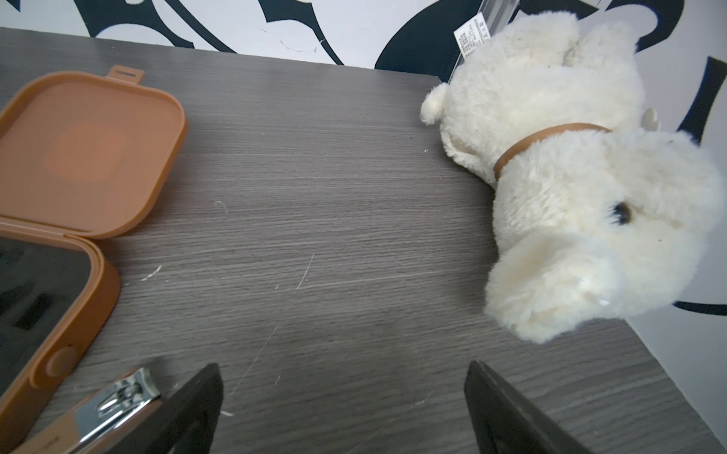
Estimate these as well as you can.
How far into the scene is the brown-handled clipper near [110, 405], counting from the camera? Round it.
Along the camera's viewing axis, the brown-handled clipper near [110, 405] is 11 cm out.
Please report how much more distance separates the camera from the surface at [564, 119] than from the brown case near [78, 157]. Round it.
The distance from the camera to the surface at [564, 119] minus the distance to the brown case near [78, 157] comes out to 3 cm.
How far is the surface at [233, 355] from where the picture was taken? Round it.
By my estimate, the surface at [233, 355] is 14 cm from the camera.
please estimate depth for the surface at [435, 31]
Round it.
The depth of the surface at [435, 31] is 38 cm.
Straight-line distance, the surface at [435, 31] to the brown case near [78, 157]? Round it.
The direct distance between the surface at [435, 31] and the brown case near [78, 157] works out to 44 cm.
Is it the surface at [353, 220] or the surface at [169, 46] that's closer to the camera?
Comparing the surface at [353, 220] and the surface at [169, 46], the smaller distance from the camera belongs to the surface at [353, 220].
If I'm looking through this camera, how far away is the surface at [78, 425]? Round it.
The estimated depth of the surface at [78, 425] from the camera is 11 cm.
How far away does the surface at [81, 408] sit from the point where this was shot? Round it.
The scene depth at the surface at [81, 408] is 11 cm.
